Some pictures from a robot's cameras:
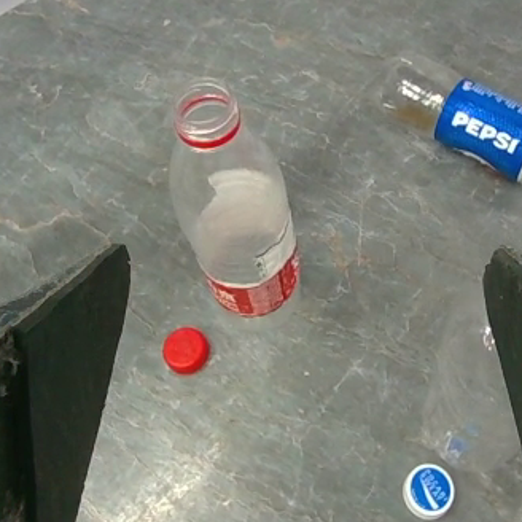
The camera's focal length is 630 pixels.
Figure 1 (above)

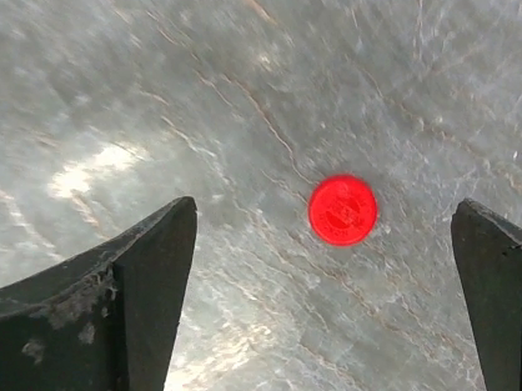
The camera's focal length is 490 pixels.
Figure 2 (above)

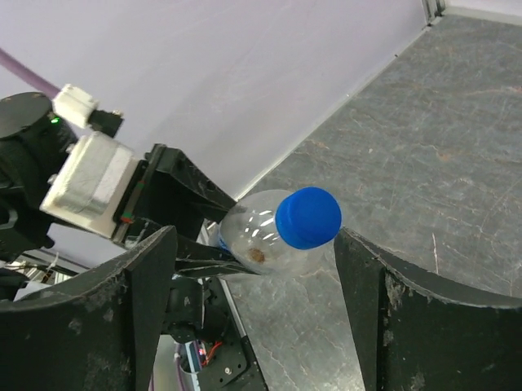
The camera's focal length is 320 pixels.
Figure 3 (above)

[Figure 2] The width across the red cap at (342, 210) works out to 3 cm.
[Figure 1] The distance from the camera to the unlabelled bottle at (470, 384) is 43 cm.
